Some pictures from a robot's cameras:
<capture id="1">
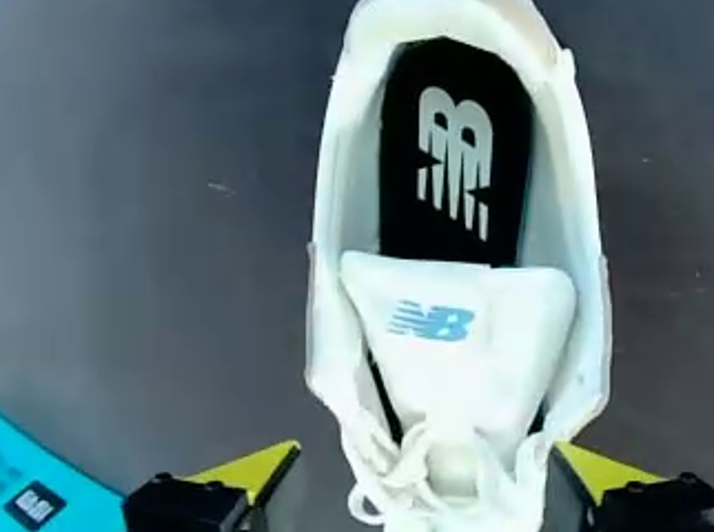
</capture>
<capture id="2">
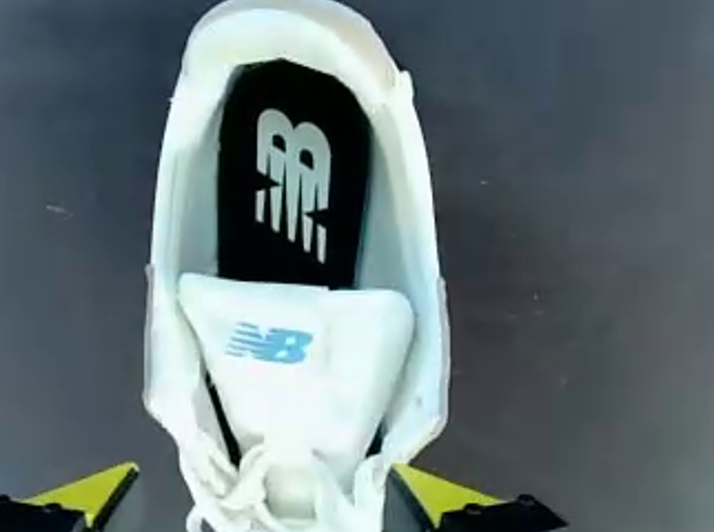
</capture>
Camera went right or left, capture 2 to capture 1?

Left.

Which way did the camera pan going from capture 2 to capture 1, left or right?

Left.

